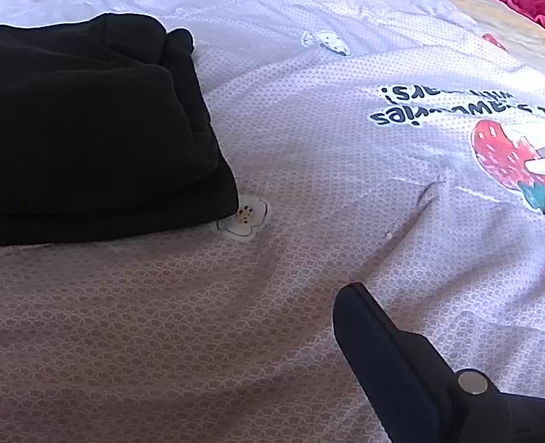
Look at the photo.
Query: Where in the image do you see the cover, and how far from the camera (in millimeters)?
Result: (376, 239), 245 mm
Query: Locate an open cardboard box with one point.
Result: No open cardboard box in view, so I can't say.
